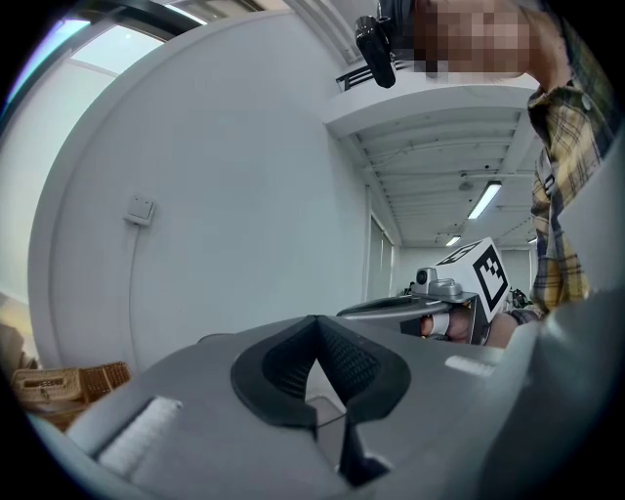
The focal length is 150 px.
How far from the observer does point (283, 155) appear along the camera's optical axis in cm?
74.8

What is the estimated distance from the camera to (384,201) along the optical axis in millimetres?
2510

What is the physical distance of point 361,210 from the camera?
1.797 m

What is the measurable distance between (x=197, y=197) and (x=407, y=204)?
3.329m

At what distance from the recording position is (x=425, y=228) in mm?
3604

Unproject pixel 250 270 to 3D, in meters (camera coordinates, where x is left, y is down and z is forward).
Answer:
(0.276, 0.100, 0.596)

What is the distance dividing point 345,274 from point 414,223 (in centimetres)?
327.1

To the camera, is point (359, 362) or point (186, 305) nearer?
point (359, 362)

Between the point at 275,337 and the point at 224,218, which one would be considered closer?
the point at 275,337

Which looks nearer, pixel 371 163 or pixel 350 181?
pixel 350 181

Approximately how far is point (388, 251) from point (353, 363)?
4.595 m

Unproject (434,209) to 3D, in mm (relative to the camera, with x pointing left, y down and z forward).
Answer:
(-2558, -800, 2621)

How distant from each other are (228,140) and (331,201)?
2.772 feet

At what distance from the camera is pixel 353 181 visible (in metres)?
1.588

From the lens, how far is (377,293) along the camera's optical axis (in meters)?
3.055

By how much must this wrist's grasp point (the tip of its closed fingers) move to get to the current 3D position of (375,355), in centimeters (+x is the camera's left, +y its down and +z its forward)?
(-1.9, -0.5, -5.6)

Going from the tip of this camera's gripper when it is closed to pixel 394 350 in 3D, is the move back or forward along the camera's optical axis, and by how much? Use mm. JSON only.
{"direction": "back", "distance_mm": 57}

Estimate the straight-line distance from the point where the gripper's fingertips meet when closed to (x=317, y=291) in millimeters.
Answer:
919

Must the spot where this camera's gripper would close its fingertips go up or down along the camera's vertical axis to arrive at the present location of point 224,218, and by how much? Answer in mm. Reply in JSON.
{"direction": "up", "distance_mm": 162}

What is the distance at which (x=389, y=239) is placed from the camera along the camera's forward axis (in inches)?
168.91

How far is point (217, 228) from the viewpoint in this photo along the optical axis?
0.486 m

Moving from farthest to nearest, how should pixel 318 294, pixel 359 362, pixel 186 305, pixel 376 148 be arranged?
pixel 376 148, pixel 318 294, pixel 186 305, pixel 359 362

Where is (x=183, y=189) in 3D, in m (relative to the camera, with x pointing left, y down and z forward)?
(0.443, -0.191, 0.379)

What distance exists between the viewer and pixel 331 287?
44.93 inches

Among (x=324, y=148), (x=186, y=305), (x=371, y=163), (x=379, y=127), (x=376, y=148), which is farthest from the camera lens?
(x=371, y=163)

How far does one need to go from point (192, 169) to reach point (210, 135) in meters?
0.171

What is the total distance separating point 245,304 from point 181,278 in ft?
0.900
